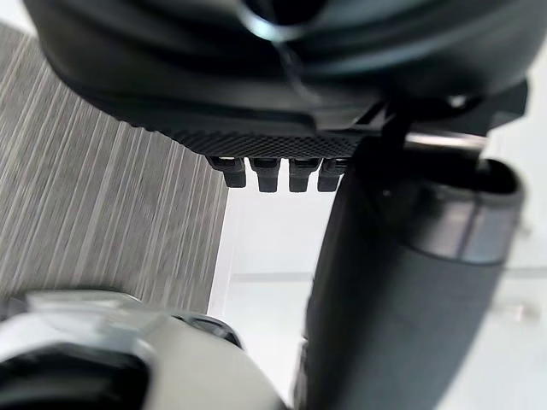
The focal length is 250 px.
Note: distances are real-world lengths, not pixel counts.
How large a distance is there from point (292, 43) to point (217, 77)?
0.014 m

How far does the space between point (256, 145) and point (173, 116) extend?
30 mm

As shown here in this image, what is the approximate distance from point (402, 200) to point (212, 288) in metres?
0.672

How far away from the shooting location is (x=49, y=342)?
150 mm

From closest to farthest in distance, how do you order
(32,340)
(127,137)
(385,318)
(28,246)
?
(385,318), (32,340), (28,246), (127,137)

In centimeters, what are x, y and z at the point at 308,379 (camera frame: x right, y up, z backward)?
(0.7, -4.5, -7.1)

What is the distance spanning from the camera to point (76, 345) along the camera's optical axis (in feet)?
0.478

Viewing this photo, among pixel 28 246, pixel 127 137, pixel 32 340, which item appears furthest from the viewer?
pixel 127 137

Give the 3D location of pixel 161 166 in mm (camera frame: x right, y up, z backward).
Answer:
(-304, 128, -630)

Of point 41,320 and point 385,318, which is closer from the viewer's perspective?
point 385,318

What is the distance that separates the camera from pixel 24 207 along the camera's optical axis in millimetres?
471

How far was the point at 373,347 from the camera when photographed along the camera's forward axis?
56mm

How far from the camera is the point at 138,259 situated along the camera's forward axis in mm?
571

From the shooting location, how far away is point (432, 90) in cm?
4.5

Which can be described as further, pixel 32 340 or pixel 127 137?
pixel 127 137

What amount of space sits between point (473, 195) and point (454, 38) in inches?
0.97

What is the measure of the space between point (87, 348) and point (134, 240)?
51.8cm

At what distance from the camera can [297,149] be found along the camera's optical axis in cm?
8.0

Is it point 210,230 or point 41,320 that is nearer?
point 41,320

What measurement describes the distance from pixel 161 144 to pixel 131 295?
360mm

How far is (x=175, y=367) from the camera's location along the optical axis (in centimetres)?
11.5

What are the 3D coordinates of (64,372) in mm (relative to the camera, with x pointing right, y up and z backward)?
(-112, -78, -128)

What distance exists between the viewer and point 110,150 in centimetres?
56.8
